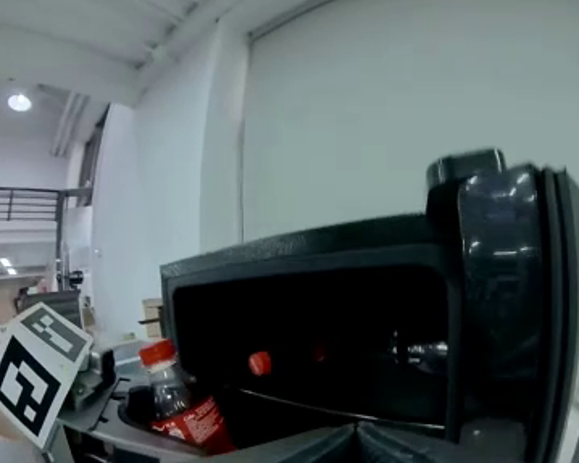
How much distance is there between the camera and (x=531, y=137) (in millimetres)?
528

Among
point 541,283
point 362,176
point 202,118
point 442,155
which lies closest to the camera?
point 541,283

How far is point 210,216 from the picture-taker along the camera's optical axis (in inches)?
44.78

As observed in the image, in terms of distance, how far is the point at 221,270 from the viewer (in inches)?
9.47

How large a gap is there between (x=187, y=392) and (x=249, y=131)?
4.236ft

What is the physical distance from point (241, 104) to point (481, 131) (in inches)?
45.87

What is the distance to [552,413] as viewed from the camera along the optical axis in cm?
4.2

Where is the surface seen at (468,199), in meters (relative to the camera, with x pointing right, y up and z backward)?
(0.070, 0.017, -0.084)

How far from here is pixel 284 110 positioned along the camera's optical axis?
116.4 centimetres

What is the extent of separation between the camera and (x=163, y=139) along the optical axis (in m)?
1.47

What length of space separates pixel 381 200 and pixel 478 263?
778 millimetres

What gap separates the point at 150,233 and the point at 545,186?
1619 mm

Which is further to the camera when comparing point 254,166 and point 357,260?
point 254,166

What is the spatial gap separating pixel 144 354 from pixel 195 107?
1.37 metres

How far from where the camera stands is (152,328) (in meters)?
1.14

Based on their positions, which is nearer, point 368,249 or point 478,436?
point 478,436

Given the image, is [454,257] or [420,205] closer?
[454,257]

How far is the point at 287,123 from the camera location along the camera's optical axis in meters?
1.14

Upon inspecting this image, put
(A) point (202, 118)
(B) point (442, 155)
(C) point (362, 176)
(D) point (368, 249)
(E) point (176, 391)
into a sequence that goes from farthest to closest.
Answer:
1. (A) point (202, 118)
2. (C) point (362, 176)
3. (B) point (442, 155)
4. (E) point (176, 391)
5. (D) point (368, 249)

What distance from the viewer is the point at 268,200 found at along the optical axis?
1.14 metres

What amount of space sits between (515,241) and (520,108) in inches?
35.25

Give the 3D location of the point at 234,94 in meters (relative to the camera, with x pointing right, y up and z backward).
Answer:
(-0.312, 0.732, -1.337)

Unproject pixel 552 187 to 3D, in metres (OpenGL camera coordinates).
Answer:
(0.092, 0.024, -0.059)
